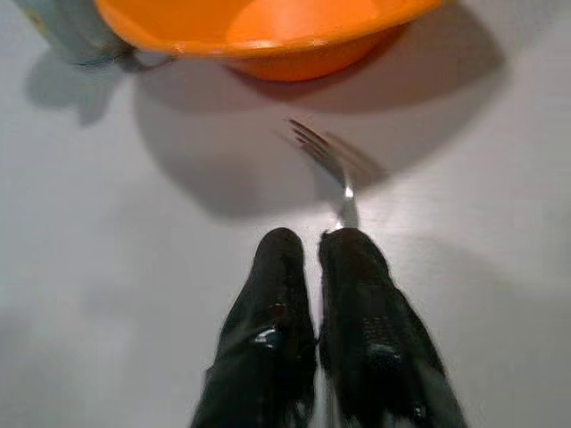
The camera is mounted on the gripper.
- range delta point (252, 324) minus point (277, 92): -0.115 meters
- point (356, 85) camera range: 0.173 meters
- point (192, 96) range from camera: 0.189 meters
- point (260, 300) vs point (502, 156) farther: Point (502, 156)
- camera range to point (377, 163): 0.150 meters
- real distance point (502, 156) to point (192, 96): 0.148 meters
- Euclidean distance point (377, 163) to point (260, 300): 0.098 meters
